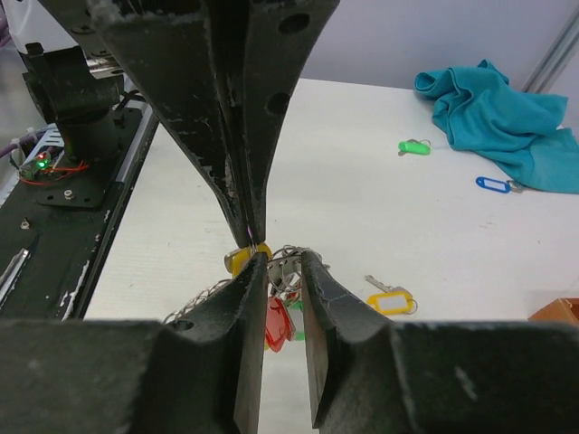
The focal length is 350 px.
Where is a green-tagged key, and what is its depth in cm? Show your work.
Position in the image: (411, 146)
Opposite edges: (399, 147), (429, 147)
Apparent size = 429 − 399 = 30 px
True size ≈ 4.8 cm
Distance = focal length × true size / apparent size = 350 × 4.8 / 30 = 56.0 cm
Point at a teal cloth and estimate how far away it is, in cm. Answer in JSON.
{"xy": [503, 124], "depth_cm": 54.3}
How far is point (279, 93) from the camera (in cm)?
10.2
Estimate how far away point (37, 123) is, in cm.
49.7
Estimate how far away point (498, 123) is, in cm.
54.2
